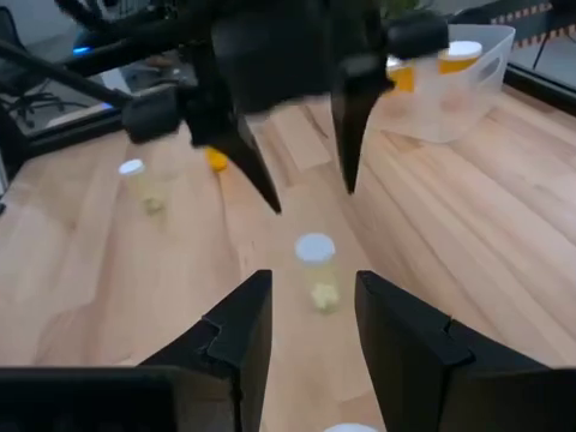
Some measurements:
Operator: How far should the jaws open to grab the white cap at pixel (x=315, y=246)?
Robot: 1.0 in.
